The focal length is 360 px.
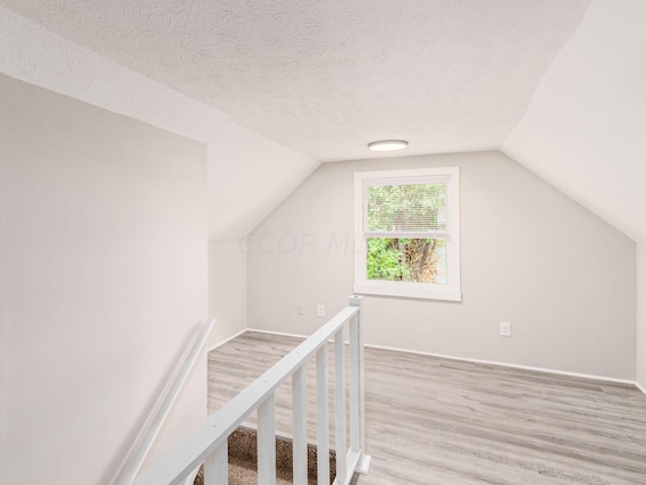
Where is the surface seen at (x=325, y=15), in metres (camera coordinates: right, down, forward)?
(0.01, -0.73, 1.16)

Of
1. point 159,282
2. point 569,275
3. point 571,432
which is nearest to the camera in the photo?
point 159,282

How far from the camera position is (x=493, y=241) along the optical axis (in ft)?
11.0

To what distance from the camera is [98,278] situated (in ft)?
5.03

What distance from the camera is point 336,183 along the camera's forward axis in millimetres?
3826

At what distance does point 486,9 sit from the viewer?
3.76ft

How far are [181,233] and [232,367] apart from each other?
166 centimetres

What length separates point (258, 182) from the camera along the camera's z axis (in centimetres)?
321

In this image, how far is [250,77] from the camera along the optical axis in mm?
1642

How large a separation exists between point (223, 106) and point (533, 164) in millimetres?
2422

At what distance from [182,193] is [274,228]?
2112 millimetres

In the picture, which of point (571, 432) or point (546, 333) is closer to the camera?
point (571, 432)

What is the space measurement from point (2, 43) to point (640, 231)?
356cm

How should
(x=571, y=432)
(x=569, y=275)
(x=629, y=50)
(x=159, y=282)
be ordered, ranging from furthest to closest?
(x=569, y=275) > (x=571, y=432) > (x=159, y=282) > (x=629, y=50)

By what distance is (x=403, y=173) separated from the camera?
3577 mm

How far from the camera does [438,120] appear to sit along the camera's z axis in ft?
7.79

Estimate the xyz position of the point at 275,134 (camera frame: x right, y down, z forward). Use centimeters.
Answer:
(-35, -79, 259)

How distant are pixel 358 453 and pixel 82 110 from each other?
2.10 metres

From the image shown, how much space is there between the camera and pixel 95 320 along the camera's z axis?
5.00 ft

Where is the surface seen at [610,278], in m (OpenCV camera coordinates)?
(2.34, 0.30, 3.01)

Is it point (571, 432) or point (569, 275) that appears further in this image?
point (569, 275)

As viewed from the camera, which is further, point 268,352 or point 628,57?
point 268,352

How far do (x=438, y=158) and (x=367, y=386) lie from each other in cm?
218
